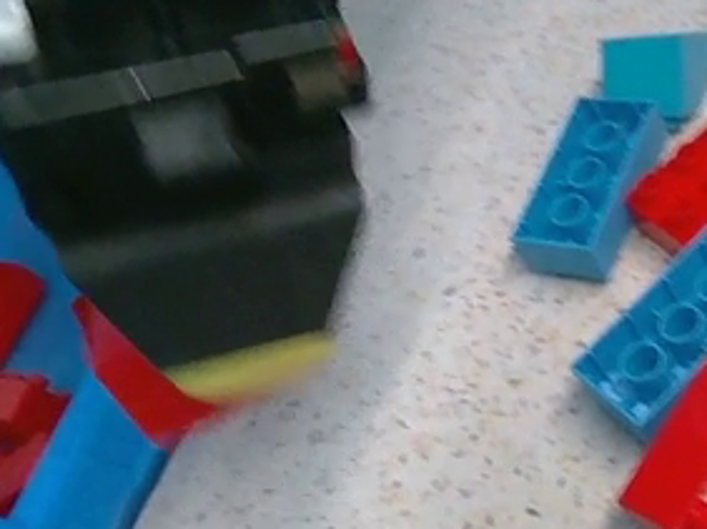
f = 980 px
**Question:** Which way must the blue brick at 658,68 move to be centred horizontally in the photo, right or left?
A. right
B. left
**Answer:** B.

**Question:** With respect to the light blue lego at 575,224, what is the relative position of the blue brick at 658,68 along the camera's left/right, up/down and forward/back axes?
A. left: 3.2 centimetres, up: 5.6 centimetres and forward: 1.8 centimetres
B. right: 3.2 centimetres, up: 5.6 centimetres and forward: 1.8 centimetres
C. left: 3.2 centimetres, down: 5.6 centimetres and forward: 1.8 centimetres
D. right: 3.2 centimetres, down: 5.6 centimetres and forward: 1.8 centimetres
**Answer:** B.

